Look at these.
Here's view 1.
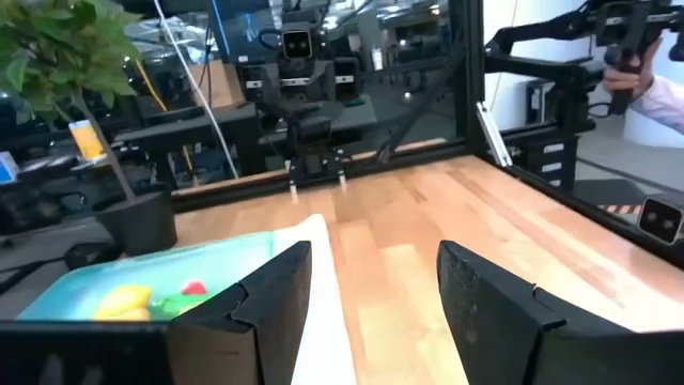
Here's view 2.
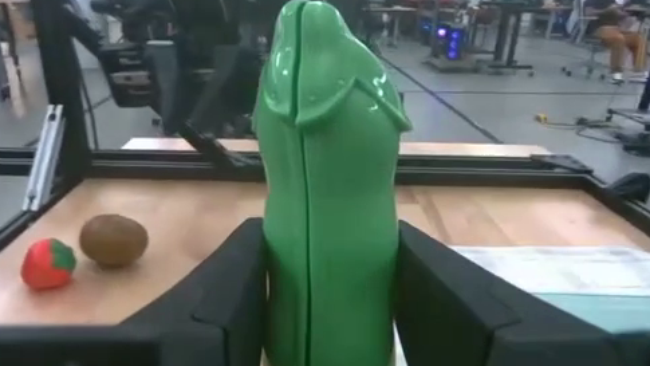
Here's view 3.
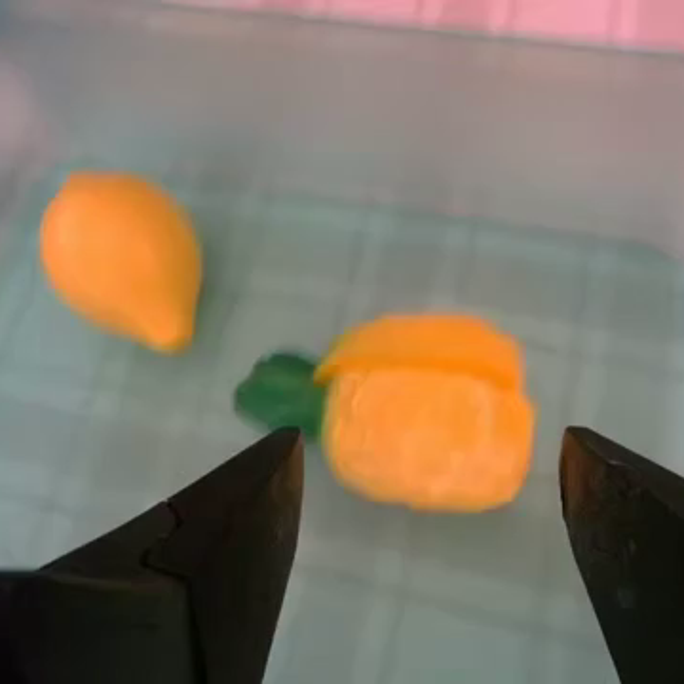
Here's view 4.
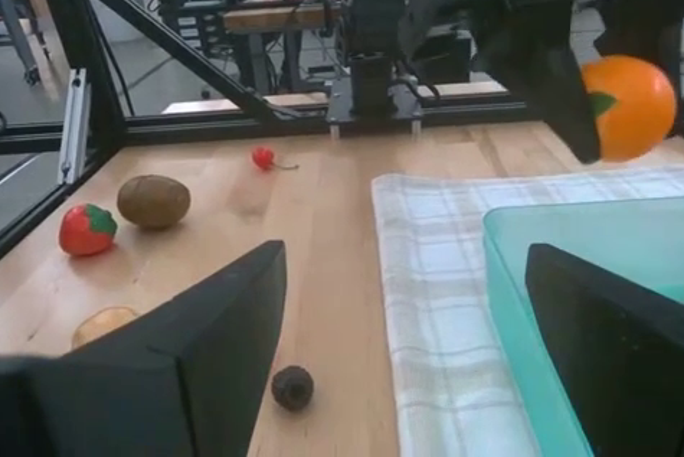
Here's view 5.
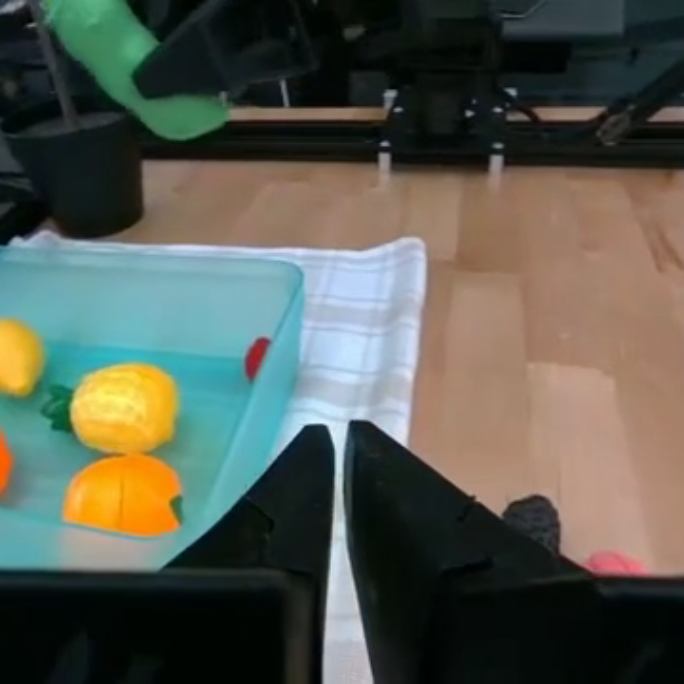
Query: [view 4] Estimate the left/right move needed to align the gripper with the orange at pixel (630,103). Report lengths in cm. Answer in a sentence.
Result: It comes to 11.4 centimeters to the right.
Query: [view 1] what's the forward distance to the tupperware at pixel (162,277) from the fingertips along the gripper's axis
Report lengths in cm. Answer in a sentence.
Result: The tupperware at pixel (162,277) is 26.6 centimeters ahead.
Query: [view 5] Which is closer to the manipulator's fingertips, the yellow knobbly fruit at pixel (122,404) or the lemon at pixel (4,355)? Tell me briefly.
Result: Looks like the yellow knobbly fruit.
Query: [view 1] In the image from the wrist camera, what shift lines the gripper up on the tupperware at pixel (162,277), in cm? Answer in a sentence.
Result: I'd say 23.7 centimeters to the left and 18.3 centimeters down.
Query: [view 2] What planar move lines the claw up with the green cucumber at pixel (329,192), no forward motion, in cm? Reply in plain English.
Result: 0.0 centimeters to the right and 2.0 centimeters up to line up with the green cucumber at pixel (329,192).
